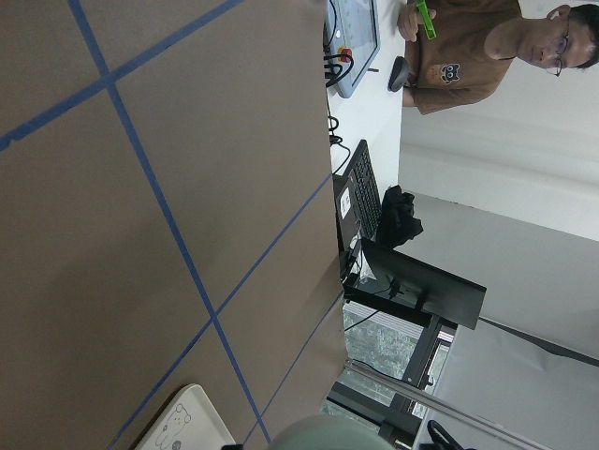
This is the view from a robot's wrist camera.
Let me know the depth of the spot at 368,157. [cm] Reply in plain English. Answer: The camera sees the spot at 368,157 at a depth of 131.5 centimeters.
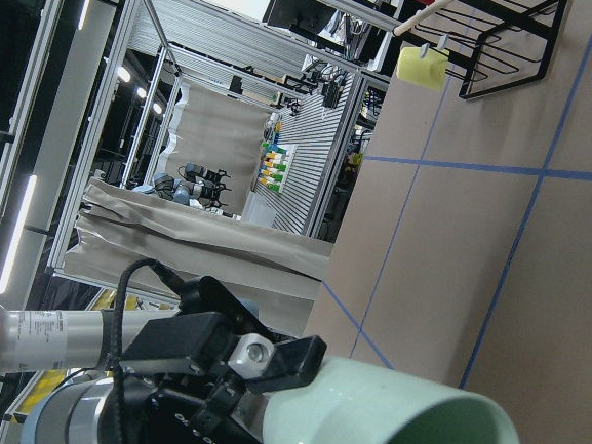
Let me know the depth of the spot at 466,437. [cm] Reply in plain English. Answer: The camera sees the spot at 466,437 at a depth of 22.7 centimeters.
